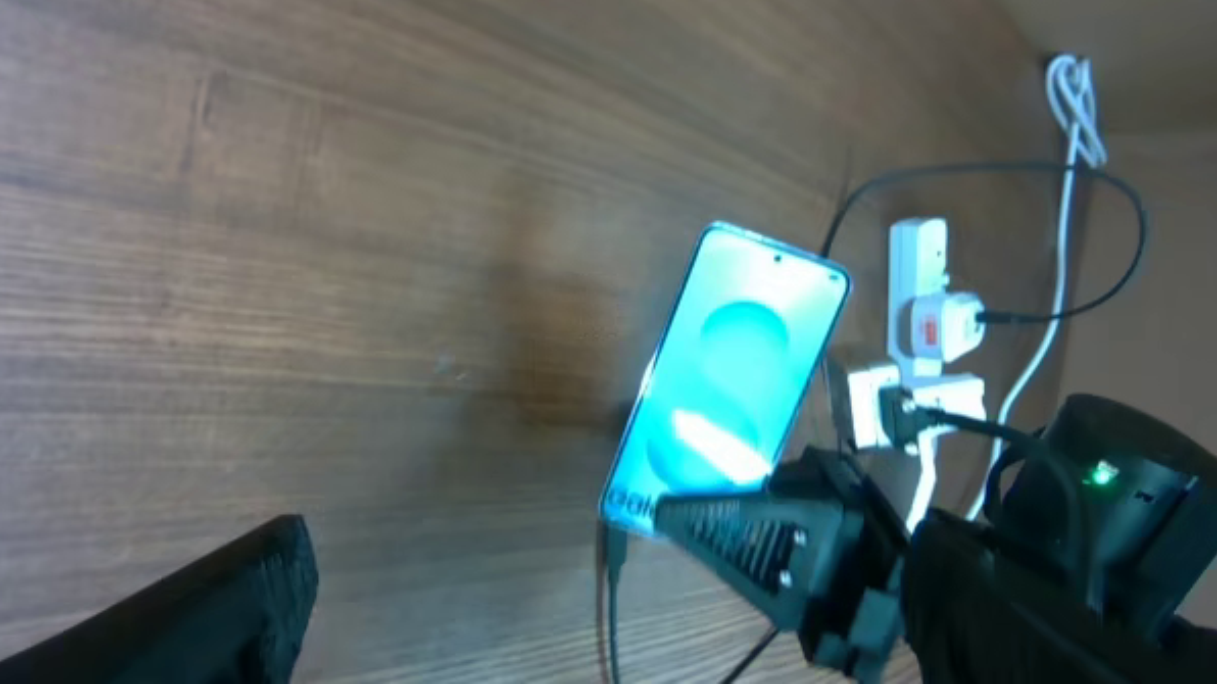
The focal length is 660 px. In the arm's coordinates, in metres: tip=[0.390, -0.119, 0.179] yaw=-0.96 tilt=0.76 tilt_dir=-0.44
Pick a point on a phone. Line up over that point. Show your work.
Phone: at (762, 299)
Where the gripper would land: (281, 363)
Error right in the picture ≈ 0.166 m
Error up in the picture ≈ 0.023 m
Picture right, in the arm's axes = (cos(yaw), sin(yaw)) = (cos(-0.96), sin(-0.96)) = (0.574, -0.819)
Picture up, in the arm's axes = (-sin(yaw), cos(yaw)) = (0.819, 0.574)
Move = error right × picture right + error up × picture up = 0.166 × (0.574, -0.819) + 0.023 × (0.819, 0.574) = (0.114, -0.123) m
Target = tip + move = (0.390, -0.119) + (0.114, -0.123) = (0.504, -0.242) m
Distance to move = √(0.114² + (-0.123)²) = 0.168 m
Lined up already (within 0.02 m)? 0.168 ≥ 0.02, so no
